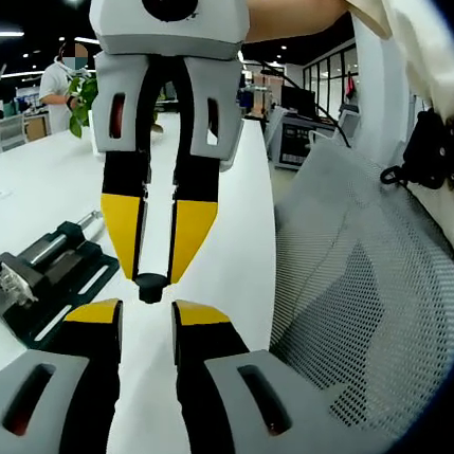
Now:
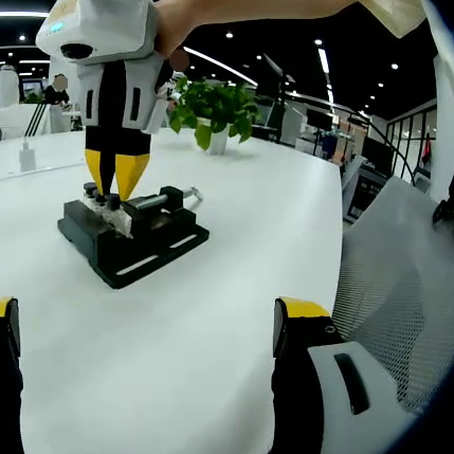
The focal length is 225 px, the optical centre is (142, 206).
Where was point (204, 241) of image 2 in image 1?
[116, 271]
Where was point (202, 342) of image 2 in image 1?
[130, 389]
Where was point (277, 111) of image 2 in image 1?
hidden
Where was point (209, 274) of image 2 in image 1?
[124, 312]
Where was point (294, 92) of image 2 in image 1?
hidden
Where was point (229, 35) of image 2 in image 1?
hidden
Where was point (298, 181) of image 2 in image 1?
hidden
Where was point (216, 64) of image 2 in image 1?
hidden
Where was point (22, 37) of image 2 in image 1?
out of view
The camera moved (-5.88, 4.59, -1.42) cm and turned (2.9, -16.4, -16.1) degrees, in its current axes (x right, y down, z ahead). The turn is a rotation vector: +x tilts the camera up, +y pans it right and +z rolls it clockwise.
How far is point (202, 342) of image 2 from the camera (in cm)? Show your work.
In image 1: (130, 389)
Lens distortion: too large to triangulate
Estimated depth: about 14.4 cm
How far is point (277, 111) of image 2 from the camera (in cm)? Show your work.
In image 1: hidden, so can't triangulate
Estimated depth: about 175.5 cm
